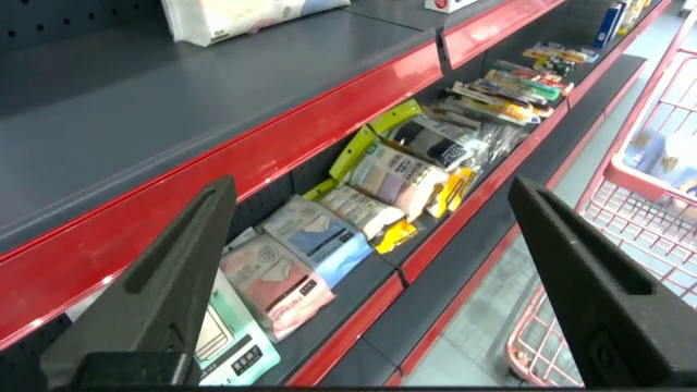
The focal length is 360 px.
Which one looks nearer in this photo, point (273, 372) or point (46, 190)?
point (46, 190)

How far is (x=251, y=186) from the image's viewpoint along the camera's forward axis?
253 mm

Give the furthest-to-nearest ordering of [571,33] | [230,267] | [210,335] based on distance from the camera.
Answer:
[571,33], [230,267], [210,335]

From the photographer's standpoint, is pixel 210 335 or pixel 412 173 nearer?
pixel 210 335

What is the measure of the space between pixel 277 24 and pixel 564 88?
109.5 centimetres

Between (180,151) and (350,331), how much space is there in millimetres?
475

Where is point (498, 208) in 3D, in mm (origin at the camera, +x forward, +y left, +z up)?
(1287, -543, -20)

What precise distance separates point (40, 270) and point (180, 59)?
24.4 centimetres

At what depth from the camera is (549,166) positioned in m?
1.446

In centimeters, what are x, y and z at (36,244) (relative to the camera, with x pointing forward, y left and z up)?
(17.7, 15.4, -2.0)

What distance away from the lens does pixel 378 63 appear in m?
0.320

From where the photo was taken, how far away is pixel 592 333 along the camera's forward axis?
89 mm

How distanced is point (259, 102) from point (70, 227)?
0.141 m

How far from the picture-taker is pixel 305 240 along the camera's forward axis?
0.671 metres

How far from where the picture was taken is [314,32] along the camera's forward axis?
0.385 m

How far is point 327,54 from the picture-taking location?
33.1cm

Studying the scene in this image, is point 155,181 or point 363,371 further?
point 363,371

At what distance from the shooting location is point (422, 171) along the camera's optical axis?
752 mm

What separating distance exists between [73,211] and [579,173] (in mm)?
1948

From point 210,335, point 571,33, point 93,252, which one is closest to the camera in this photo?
point 93,252

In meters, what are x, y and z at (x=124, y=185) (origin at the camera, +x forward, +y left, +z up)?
(0.202, 0.126, 0.010)

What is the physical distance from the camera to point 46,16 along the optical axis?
0.385 metres

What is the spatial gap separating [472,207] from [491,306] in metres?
0.530
